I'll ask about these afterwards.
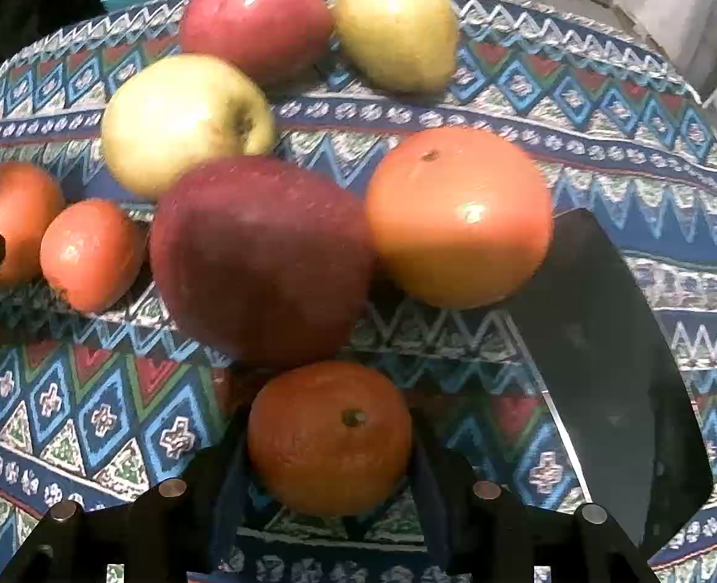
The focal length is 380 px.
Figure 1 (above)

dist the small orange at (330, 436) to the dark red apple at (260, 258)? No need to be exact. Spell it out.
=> Forty-six millimetres.
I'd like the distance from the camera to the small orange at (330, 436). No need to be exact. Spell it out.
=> Eighty-four millimetres.
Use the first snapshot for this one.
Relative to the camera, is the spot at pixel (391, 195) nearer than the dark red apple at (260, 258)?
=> Nope.
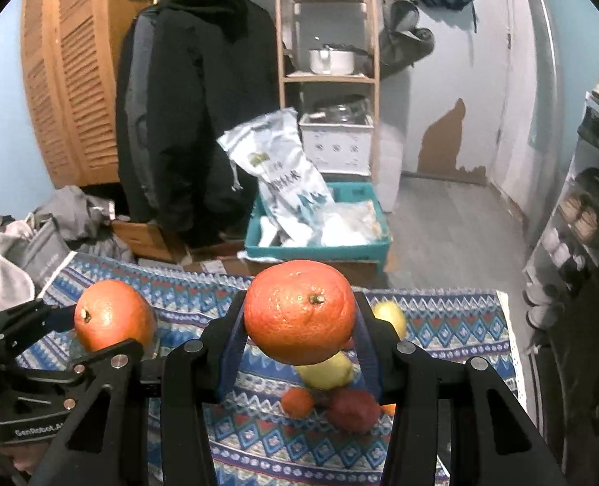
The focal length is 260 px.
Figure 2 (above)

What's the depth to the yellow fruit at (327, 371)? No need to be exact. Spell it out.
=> Three hundred sixteen millimetres.
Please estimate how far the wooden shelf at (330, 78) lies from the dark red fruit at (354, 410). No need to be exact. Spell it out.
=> Seven hundred ninety millimetres.
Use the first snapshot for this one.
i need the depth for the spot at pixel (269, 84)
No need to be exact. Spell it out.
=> One hundred sixty-seven millimetres.
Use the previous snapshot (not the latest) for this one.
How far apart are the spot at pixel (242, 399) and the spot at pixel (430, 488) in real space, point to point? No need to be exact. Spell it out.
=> Eighty-one millimetres.
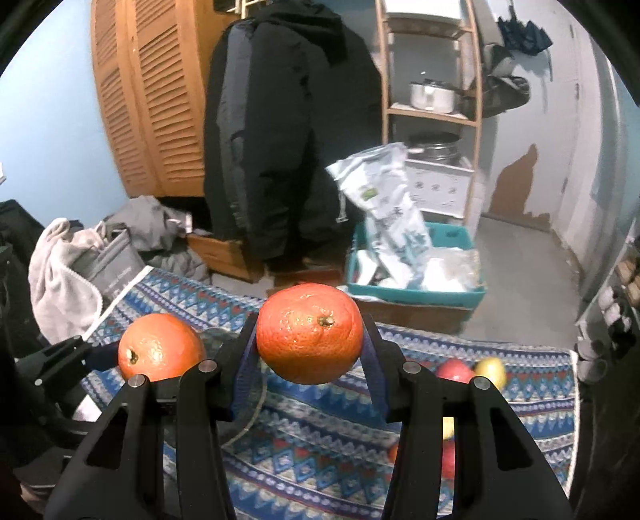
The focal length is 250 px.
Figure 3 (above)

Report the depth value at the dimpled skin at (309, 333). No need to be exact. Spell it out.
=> Eighty-six millimetres.
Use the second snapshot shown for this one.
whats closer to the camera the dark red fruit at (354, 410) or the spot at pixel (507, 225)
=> The dark red fruit at (354, 410).
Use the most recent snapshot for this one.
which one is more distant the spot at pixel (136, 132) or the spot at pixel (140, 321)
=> The spot at pixel (136, 132).
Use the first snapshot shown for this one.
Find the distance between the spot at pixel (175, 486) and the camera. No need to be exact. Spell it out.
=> Sixty-nine millimetres.
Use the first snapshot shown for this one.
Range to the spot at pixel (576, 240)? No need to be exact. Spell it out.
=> One hundred fifty-two millimetres.
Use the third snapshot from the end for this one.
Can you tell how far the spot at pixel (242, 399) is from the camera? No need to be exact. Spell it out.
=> One hundred thirty-two millimetres.
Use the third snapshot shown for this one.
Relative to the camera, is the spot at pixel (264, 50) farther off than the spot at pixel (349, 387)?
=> Yep.
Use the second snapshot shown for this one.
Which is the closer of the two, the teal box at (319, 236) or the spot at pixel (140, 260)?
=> The teal box at (319, 236).
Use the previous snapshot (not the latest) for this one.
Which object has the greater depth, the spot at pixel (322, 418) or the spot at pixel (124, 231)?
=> The spot at pixel (124, 231).
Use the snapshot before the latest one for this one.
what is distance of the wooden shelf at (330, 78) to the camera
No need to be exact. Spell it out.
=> Six hundred forty-three millimetres.
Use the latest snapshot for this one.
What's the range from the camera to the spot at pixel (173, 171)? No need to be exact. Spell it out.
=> Eight hundred twenty-three millimetres.
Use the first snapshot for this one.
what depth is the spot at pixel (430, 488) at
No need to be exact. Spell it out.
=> Seventy-nine millimetres.
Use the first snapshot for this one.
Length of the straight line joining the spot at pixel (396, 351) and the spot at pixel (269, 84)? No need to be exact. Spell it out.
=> One hundred forty-two millimetres.
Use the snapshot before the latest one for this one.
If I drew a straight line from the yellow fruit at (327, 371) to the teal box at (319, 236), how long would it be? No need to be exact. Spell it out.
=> Three hundred seventy-four millimetres.
